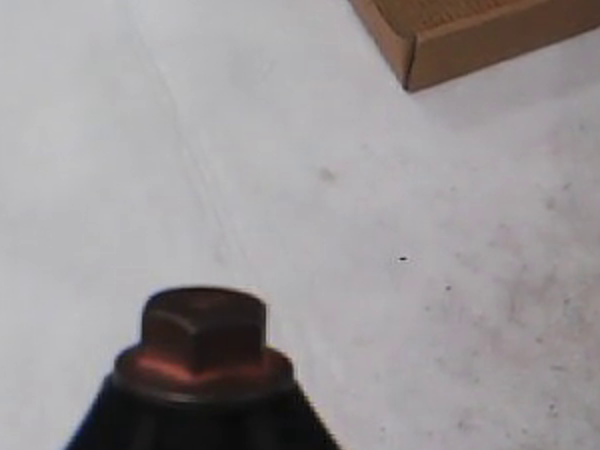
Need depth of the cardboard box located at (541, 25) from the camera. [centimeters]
47.6
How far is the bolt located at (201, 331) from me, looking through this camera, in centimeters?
10.6
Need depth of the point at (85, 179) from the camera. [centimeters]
46.0
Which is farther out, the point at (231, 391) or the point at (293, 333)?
point at (293, 333)
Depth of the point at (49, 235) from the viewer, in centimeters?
44.5
